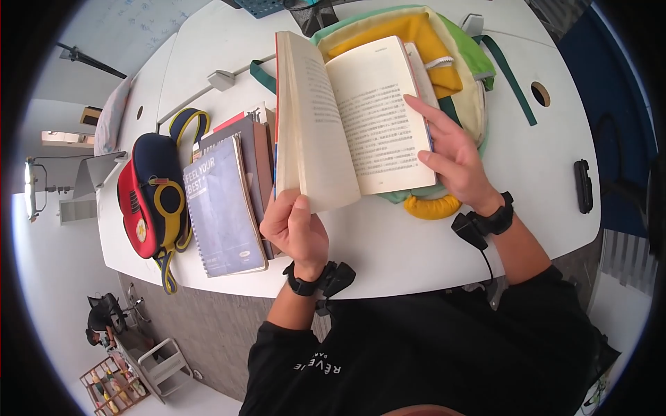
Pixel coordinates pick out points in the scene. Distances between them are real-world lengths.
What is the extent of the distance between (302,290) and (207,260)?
0.582 feet

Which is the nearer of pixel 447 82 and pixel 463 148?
pixel 463 148

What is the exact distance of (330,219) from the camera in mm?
351

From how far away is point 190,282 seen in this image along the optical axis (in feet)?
1.49

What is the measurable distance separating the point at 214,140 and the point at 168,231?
0.26 metres

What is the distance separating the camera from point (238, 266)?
0.28 metres

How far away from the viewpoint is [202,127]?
405mm

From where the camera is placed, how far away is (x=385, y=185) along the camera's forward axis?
27.0cm

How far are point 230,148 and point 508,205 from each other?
40.4 cm

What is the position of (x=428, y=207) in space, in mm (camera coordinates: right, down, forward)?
(124, 0, 282)

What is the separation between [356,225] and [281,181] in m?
0.16

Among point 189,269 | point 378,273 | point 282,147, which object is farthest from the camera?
point 189,269

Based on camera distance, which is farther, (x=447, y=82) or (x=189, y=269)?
(x=189, y=269)

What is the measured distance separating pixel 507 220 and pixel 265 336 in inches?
16.95

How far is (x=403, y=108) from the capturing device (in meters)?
0.23

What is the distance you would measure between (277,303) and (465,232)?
319 millimetres

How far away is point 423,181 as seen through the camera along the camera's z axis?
0.820ft

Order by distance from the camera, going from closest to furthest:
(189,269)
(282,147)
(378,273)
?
(282,147), (378,273), (189,269)

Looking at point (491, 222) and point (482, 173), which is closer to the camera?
point (482, 173)

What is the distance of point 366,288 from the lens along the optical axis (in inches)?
13.08

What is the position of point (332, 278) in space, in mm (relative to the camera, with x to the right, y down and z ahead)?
(-12, 101, 291)

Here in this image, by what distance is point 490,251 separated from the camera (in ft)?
0.94

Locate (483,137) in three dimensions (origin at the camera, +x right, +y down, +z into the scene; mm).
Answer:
(194, -94, 230)
